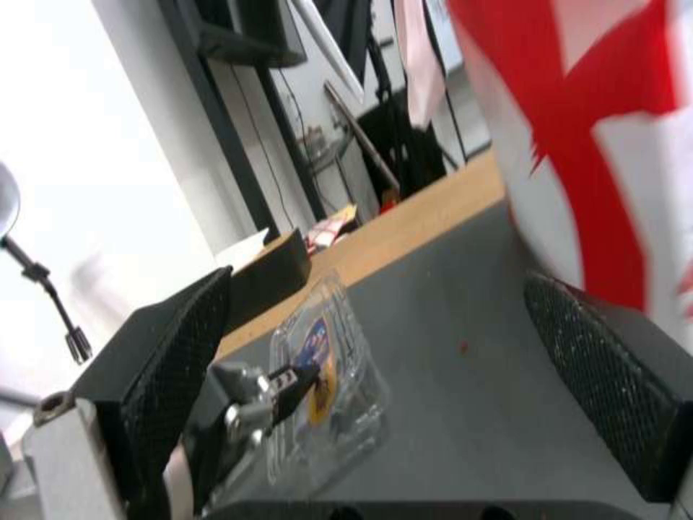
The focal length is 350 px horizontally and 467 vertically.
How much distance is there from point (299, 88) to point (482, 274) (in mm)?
2443

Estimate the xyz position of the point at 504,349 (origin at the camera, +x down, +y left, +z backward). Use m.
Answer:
(0.054, -0.131, -0.293)

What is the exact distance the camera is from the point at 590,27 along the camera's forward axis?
142 mm

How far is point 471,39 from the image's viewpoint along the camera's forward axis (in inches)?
9.59

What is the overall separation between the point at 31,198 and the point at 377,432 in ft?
3.391

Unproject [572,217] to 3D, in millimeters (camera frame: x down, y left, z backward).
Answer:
(-20, -131, -203)

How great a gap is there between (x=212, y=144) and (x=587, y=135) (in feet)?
3.258

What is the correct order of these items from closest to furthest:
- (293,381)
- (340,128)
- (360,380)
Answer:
(293,381) → (360,380) → (340,128)

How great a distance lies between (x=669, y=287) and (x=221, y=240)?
904 millimetres

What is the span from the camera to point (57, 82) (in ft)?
2.586

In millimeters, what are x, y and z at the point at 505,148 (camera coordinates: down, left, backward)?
(-66, -120, -264)

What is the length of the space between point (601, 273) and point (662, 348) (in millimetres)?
135

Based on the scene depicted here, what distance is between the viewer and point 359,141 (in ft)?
8.816

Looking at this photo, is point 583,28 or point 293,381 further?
point 293,381

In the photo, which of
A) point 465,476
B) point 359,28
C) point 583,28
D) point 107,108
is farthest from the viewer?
point 359,28

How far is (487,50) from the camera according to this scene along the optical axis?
0.742ft

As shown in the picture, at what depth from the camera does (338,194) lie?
1.849 m

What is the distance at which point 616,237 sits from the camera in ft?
0.555

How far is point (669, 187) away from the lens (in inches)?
5.22

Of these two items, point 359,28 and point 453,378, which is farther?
point 359,28

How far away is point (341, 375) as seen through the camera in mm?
376
